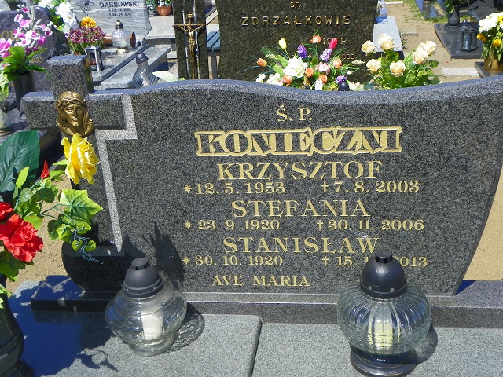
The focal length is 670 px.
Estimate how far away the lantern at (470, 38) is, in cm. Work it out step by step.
Edge pixels: (469, 21), (468, 52)
Real size ~ 24.4 cm
Size in pixels = sqrt((469 - 468)**2 + (52 - 21)**2) = 31 px
Depth = focal length * real size / size in pixels = 670 * 24.4 / 31 = 527.4 cm
